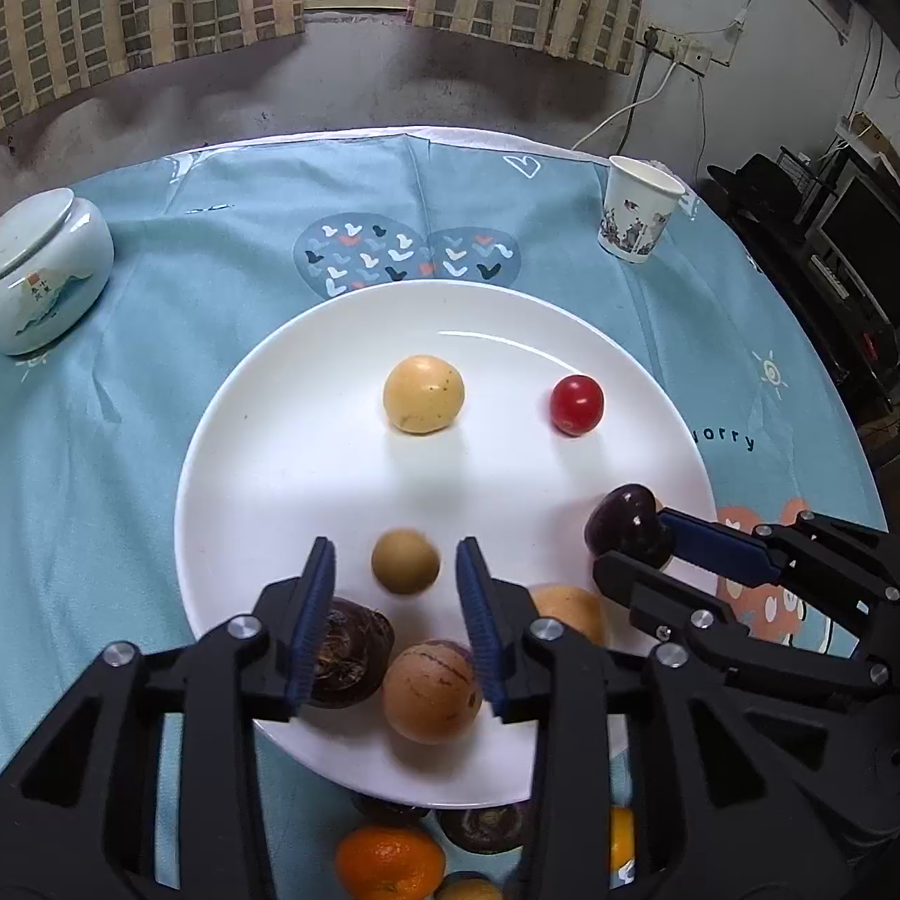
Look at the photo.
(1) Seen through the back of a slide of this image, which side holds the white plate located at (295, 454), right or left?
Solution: right
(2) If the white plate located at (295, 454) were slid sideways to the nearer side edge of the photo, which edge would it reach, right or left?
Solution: left
